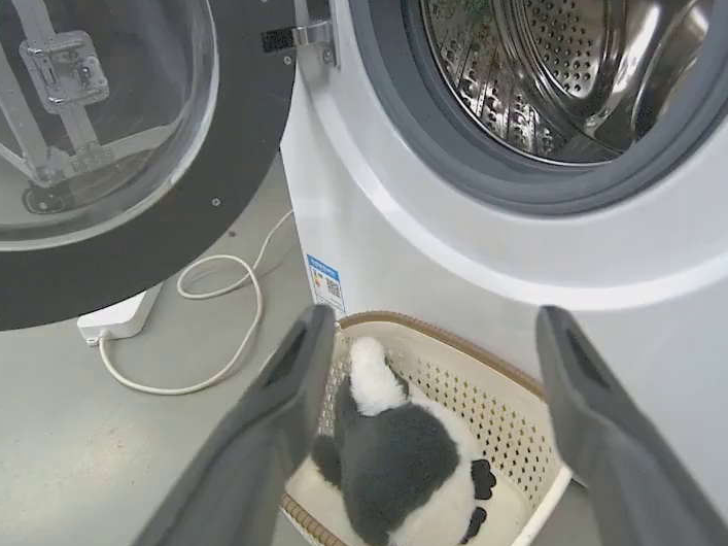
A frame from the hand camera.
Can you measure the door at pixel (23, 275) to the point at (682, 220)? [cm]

It comes to 52.6cm.

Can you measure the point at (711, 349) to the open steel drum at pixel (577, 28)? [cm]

It comes to 48.0cm.

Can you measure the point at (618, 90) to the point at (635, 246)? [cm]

It comes to 39.5cm.

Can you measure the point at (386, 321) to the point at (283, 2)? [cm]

It comes to 33.4cm.

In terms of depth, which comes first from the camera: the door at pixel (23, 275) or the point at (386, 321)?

Pretty sure it's the door at pixel (23, 275).

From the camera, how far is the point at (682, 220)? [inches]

12.8in from the camera.

